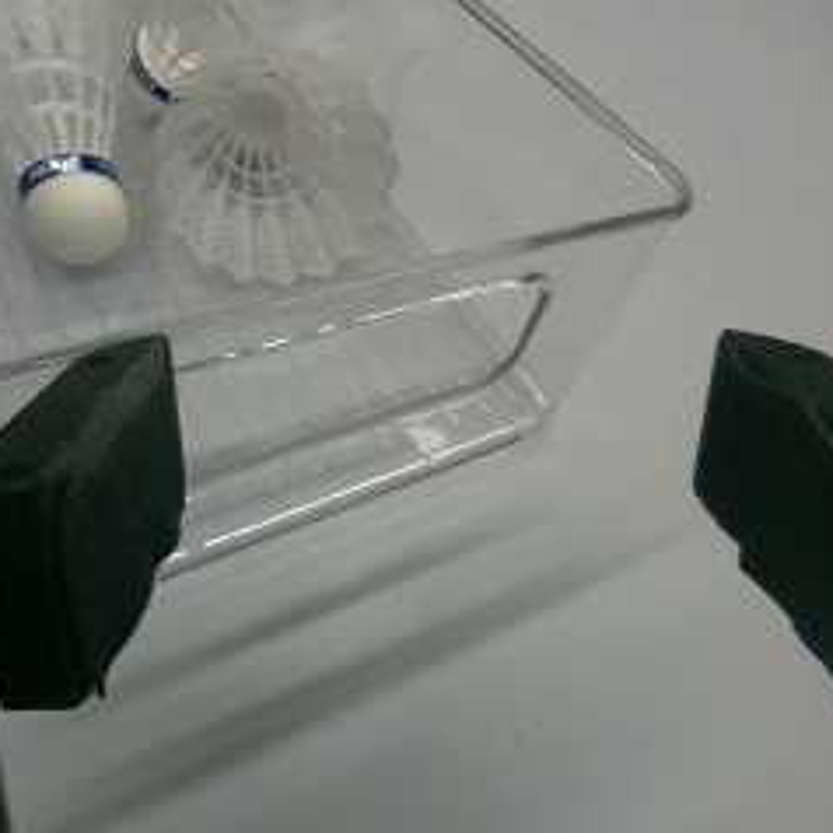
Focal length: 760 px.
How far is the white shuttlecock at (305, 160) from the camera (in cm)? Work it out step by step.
Physical span ≈ 7.2 cm
Edge pixels: (158, 187), (388, 145)
Span in the image = √((388 − 158)² + (187 − 145)²) = 234 px
Distance = focal length × physical span ÷ span in the image = 760 × 7.2 ÷ 234 = 23.4 cm
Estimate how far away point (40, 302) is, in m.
0.203
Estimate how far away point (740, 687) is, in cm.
17.4
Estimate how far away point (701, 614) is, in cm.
18.5
